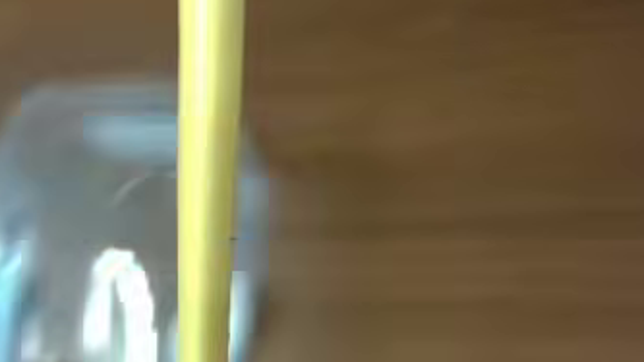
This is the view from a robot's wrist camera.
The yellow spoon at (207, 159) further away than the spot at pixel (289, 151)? No.
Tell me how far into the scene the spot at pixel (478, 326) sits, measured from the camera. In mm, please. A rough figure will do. About 336 mm.
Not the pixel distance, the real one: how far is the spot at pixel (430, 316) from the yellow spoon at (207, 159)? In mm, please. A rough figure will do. About 287 mm.
